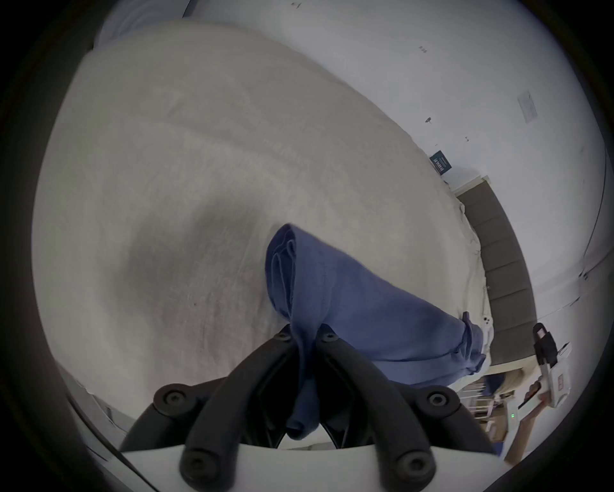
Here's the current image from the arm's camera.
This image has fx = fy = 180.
How far is the spot at <333, 97> from me, looking through this camera in millimeters?
The spot at <333, 97> lies at roughly 357mm from the camera.
Which is more close to camera, the spot at <414, 241> or the spot at <216, 135>?
Of the spot at <414, 241> and the spot at <216, 135>, the camera is closer to the spot at <216, 135>.
Depth check: is the spot at <315, 332> in front of the spot at <442, 115> from the camera's point of view? (yes/no)
yes
